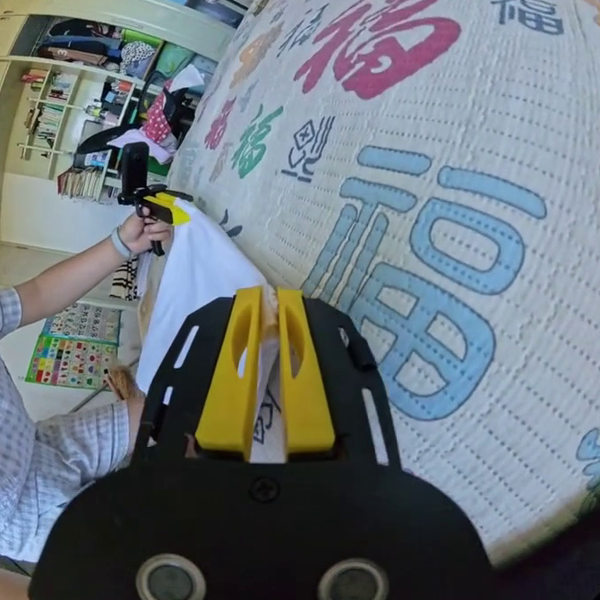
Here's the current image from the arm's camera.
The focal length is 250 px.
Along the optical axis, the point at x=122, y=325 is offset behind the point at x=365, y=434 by 164 cm.
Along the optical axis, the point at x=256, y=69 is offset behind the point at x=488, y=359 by 21 cm.
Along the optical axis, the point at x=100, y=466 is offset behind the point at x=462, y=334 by 25 cm.
